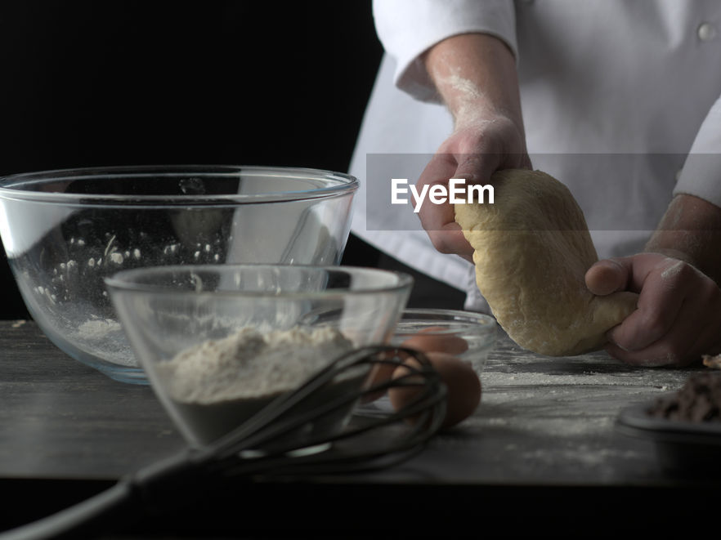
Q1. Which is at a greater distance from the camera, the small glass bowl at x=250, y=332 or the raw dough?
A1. raw dough

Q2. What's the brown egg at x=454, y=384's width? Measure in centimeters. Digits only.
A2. 4.2

